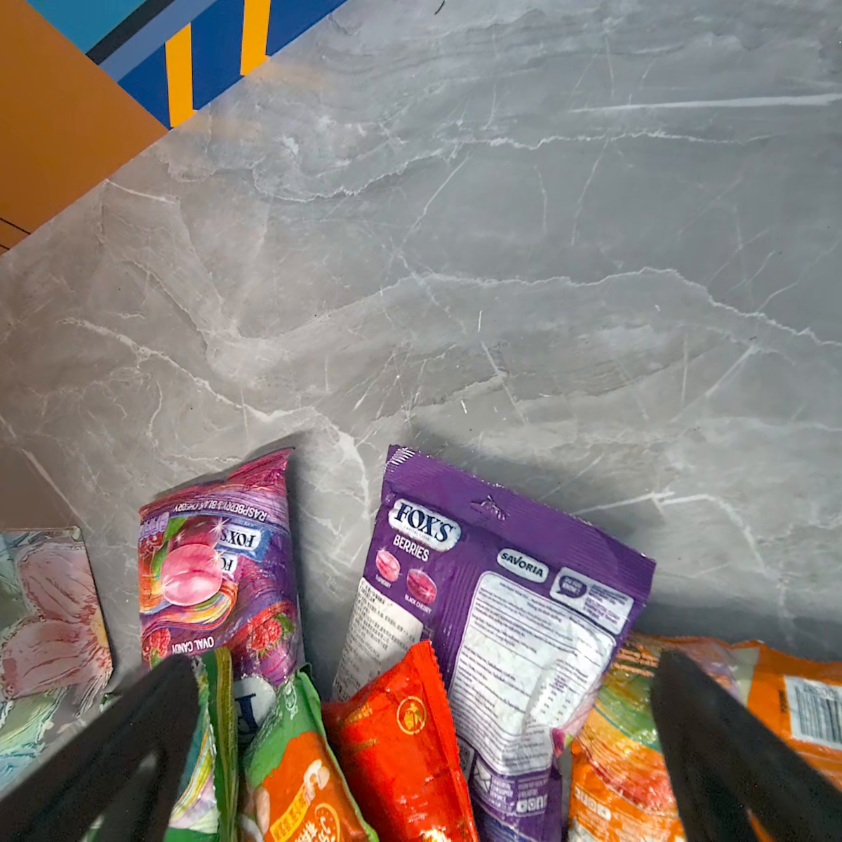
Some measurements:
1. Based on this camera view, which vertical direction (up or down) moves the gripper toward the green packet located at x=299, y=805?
Down.
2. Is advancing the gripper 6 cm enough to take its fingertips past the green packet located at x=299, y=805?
Yes.
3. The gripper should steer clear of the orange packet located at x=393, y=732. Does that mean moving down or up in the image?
Up.
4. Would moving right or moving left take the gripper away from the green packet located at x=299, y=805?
Right.
